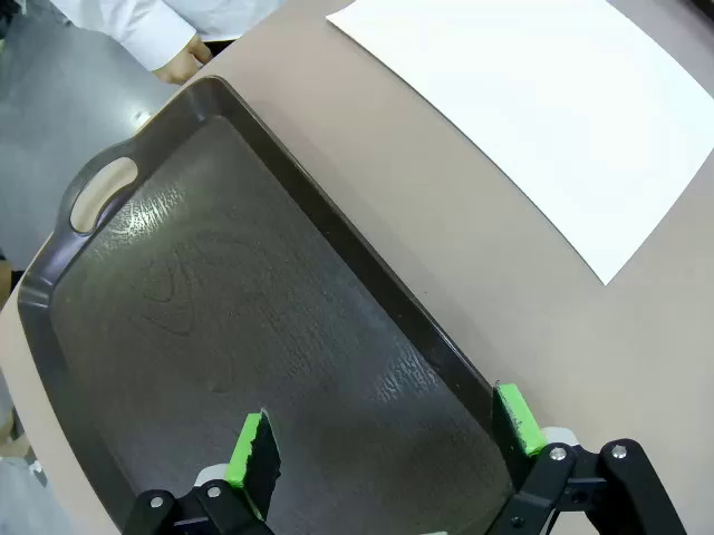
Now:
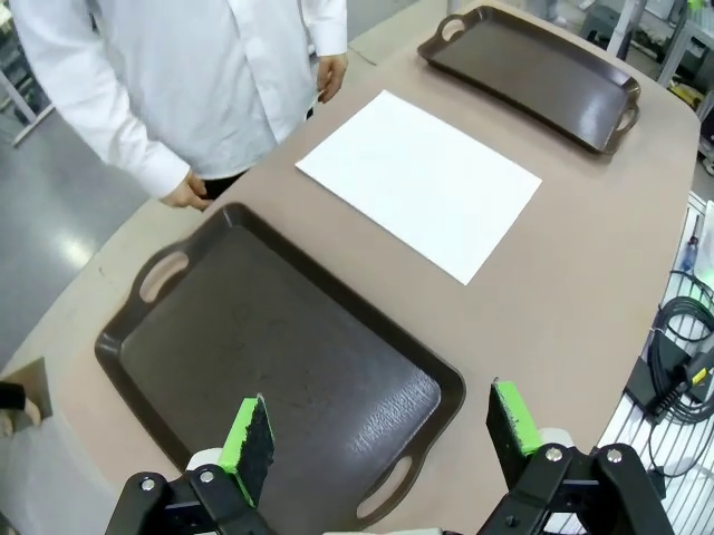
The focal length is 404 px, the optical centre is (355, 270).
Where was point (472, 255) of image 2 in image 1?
[626, 235]
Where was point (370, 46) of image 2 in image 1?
out of view
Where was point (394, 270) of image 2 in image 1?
[482, 235]
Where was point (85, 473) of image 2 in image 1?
hidden
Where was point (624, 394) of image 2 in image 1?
out of view
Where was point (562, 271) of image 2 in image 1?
out of view
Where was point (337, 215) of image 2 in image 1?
[391, 110]
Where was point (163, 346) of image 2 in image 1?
[92, 305]
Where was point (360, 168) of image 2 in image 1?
[445, 34]
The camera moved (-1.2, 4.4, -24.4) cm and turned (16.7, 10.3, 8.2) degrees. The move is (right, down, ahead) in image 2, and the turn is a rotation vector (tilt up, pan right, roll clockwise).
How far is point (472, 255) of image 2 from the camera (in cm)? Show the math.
Same point in image 1: (626, 235)
Lens distortion: too large to triangulate
Depth ≈ 49.8 cm
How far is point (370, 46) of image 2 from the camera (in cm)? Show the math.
Same point in image 1: out of view, so can't triangulate
Depth ≈ 206.6 cm
